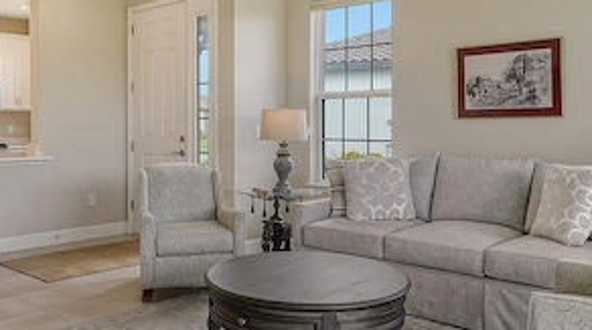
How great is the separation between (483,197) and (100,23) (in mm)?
4077

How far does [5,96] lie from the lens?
7414 mm

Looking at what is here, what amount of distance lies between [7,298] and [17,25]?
5060mm

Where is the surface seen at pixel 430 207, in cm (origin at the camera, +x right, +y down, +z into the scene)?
(94, 29, 425)

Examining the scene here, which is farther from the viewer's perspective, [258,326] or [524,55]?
[524,55]

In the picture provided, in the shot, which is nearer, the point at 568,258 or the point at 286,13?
the point at 568,258

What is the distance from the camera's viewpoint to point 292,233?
13.9 feet

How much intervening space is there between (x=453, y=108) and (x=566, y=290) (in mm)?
2334

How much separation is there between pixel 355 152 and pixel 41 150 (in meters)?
2.96

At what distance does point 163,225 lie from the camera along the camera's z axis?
4.01 metres

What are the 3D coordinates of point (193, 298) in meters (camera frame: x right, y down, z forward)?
(-0.69, 0.88, 3.93)

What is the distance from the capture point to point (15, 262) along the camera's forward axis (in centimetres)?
483

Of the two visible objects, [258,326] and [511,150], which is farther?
[511,150]

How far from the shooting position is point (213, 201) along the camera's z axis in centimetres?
438

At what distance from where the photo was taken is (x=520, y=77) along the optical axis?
13.8ft

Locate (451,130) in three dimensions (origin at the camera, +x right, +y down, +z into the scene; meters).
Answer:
(1.17, -0.27, 4.59)

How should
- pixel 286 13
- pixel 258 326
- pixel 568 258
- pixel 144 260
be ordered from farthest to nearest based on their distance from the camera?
pixel 286 13, pixel 144 260, pixel 568 258, pixel 258 326

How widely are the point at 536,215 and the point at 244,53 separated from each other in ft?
8.94

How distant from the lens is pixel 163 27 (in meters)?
5.73

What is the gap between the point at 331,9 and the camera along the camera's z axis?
5.31m

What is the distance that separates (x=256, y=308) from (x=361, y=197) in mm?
1827

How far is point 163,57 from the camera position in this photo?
5742mm

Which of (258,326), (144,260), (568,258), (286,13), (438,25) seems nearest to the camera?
(258,326)
